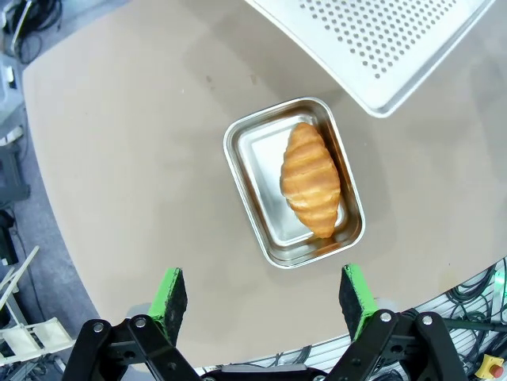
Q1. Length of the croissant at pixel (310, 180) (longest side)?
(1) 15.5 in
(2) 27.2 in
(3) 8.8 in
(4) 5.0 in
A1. (4)

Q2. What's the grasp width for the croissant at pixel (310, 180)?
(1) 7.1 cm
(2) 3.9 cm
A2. (1)

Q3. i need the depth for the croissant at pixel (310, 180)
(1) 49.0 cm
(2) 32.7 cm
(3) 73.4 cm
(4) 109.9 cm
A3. (2)

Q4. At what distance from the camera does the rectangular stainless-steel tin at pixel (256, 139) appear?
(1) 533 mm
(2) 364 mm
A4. (2)

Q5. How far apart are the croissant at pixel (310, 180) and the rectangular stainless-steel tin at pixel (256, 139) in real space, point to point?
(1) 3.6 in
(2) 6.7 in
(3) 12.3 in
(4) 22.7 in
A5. (1)

